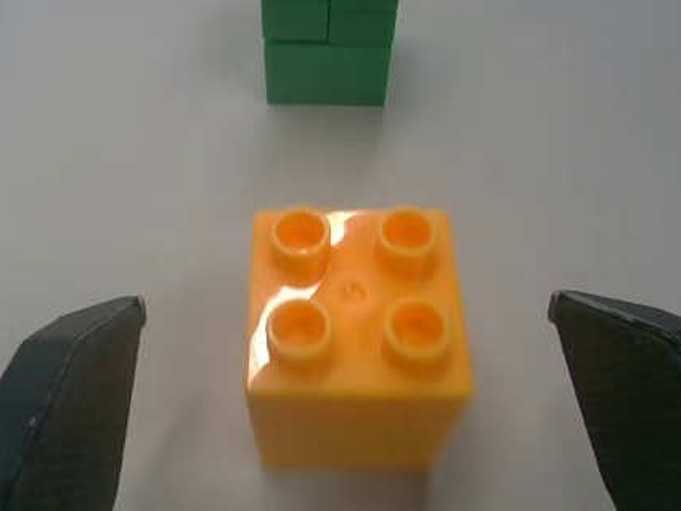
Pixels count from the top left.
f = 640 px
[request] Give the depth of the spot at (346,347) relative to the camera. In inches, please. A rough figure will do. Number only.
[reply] 3
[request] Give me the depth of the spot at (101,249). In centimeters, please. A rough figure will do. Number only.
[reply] 14
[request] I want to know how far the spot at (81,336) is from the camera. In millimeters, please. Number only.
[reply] 74
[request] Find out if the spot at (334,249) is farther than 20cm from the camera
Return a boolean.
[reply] False
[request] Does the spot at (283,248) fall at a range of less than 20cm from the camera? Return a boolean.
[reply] True
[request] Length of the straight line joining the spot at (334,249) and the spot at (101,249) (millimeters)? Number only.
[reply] 66
